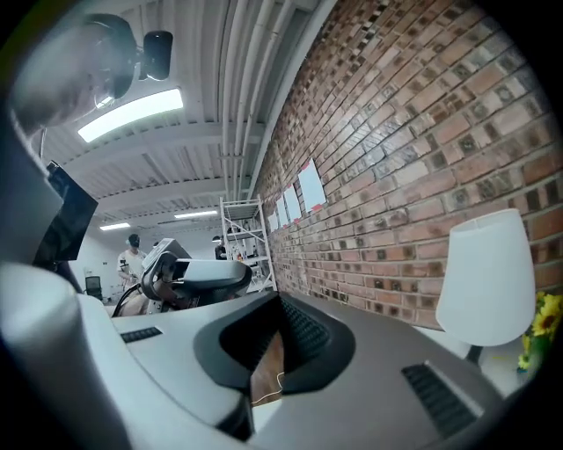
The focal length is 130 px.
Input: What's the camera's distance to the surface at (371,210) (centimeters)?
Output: 46.1 centimeters.
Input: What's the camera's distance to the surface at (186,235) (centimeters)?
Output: 347.5 centimeters.
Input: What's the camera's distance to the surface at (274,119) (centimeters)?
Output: 117.0 centimeters.
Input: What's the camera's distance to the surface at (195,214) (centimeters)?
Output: 320.8 centimeters.
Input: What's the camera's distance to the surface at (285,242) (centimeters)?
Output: 134.6 centimeters.
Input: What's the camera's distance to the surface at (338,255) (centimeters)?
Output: 66.3 centimeters.
